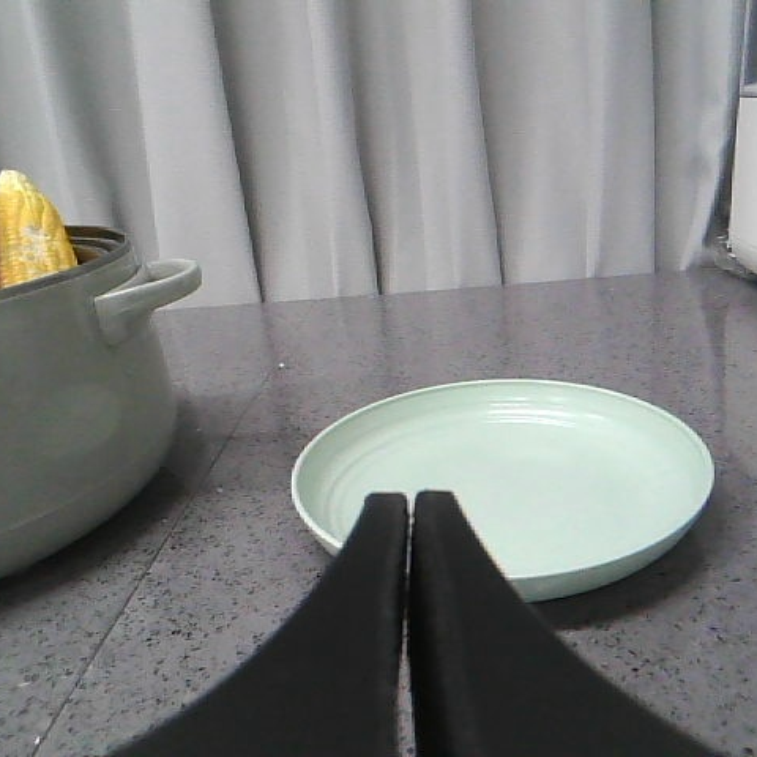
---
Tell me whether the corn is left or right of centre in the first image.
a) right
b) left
b
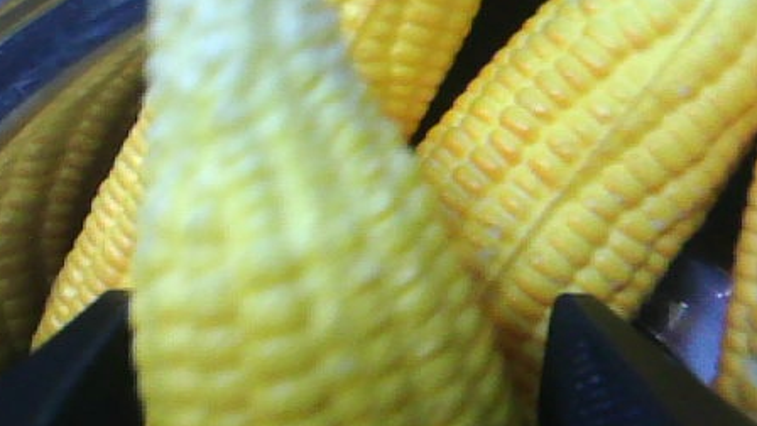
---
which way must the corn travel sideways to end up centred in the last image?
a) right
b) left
b
